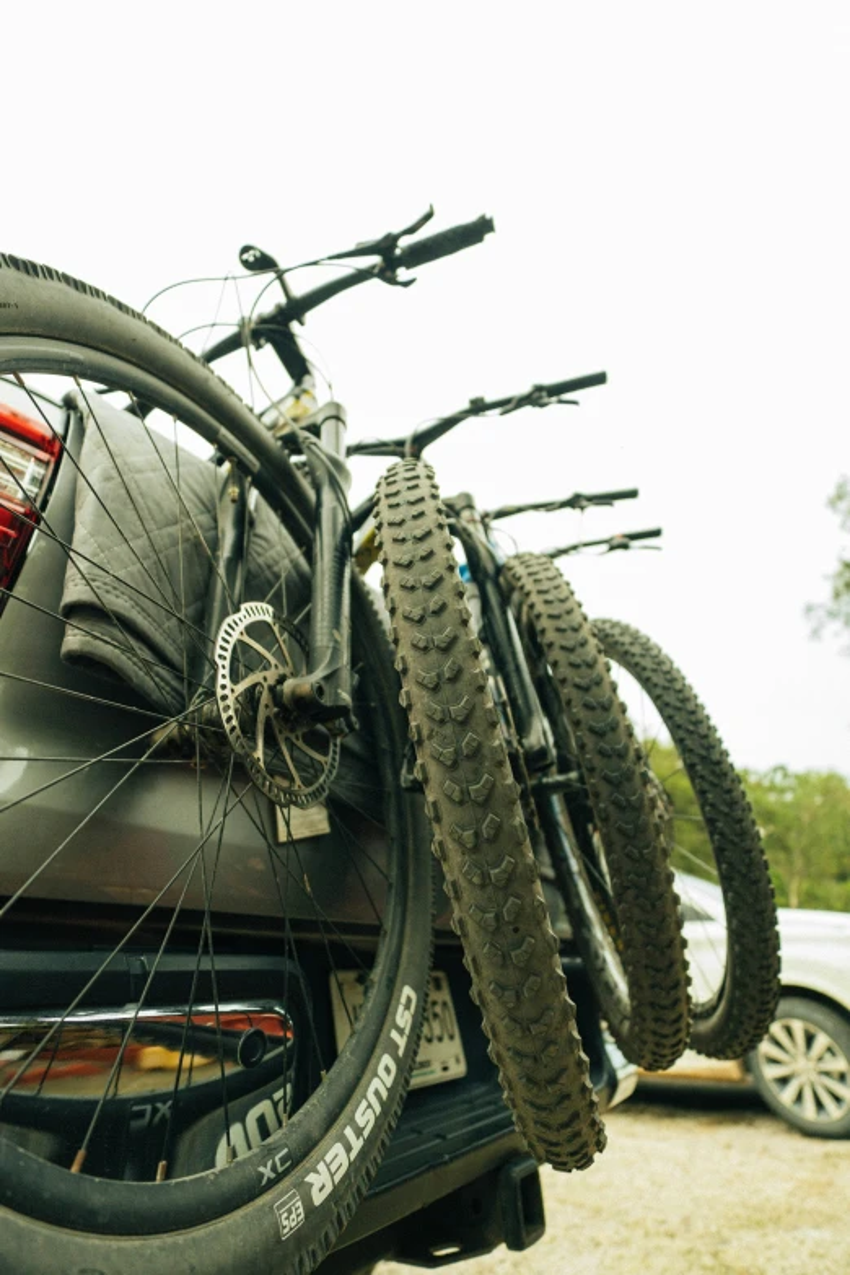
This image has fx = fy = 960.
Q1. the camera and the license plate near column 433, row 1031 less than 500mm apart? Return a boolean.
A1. false

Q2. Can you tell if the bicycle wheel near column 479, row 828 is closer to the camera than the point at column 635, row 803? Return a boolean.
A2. true

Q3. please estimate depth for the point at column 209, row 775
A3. Roughly 100cm from the viewpoint.

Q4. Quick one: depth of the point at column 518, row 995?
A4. Around 88cm.

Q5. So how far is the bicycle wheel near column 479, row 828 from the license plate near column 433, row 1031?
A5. 43cm

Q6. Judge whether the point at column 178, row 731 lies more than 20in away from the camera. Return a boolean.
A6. true

